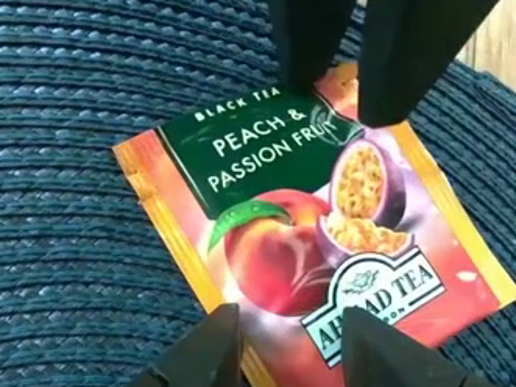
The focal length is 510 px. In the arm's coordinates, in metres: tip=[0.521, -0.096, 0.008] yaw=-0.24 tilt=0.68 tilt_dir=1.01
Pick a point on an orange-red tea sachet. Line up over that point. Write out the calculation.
Orange-red tea sachet: pixel (326, 228)
Spot straight below the gripper: (298, 334)
Offset right in the image ≈ 0.004 m
Offset up in the image ≈ 0.022 m
Image right, in the arm's axes = (cos(yaw), sin(yaw)) = (cos(-0.24), sin(-0.24)) = (0.971, -0.238)
Image up, in the arm's axes = (-sin(yaw), cos(yaw)) = (0.238, 0.971)
Move = offset right × image right + offset up × image up = 0.004 × (0.971, -0.238) + 0.022 × (0.238, 0.971) = (0.009, 0.020) m
New position = tip + move = (0.521, -0.096) + (0.009, 0.020) = (0.530, -0.076) m
Length of the move = √(0.009² + 0.020²) = 0.022 m
Lined up before the move (within 0.02 m)? 0.022 ≥ 0.02, so no
